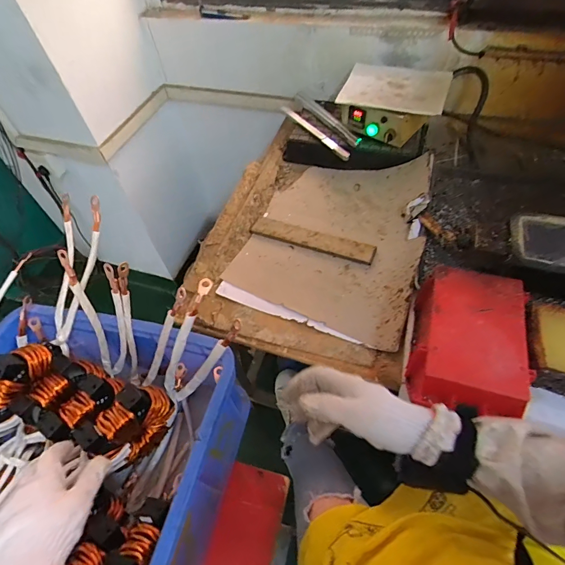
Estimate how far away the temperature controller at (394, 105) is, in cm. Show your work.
Endpoints: (334, 102), (445, 102)
Real size: about 28.8 cm
Size in the image = 445 - 334 = 111 px
Focal length: about 350 px
Distance = focal length * real size / size in the image = 350 * 28.8 / 111 = 90.8 cm
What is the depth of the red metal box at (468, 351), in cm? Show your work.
Endpoints: (480, 273), (480, 414)
Real size: about 23.0 cm
Size in the image = 414 - 273 = 141 px
Distance = focal length * real size / size in the image = 350 * 23.0 / 141 = 57.1 cm
